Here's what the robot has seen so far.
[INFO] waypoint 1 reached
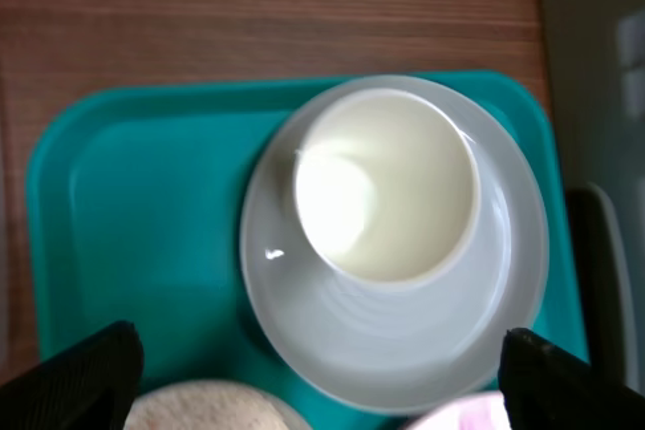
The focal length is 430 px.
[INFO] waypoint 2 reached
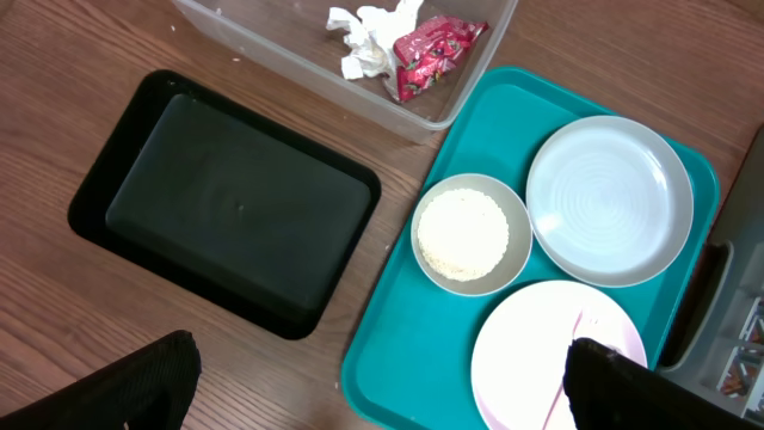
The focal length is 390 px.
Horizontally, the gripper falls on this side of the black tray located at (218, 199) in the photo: right
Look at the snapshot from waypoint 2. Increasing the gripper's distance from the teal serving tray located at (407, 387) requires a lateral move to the left.
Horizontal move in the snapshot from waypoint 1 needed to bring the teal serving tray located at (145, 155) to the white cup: right.
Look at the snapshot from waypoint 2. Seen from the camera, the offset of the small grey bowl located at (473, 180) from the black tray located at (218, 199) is 26.9 cm right, 1.7 cm up and 2.3 cm back.
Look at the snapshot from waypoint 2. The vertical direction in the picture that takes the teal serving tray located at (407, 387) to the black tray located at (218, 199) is up.
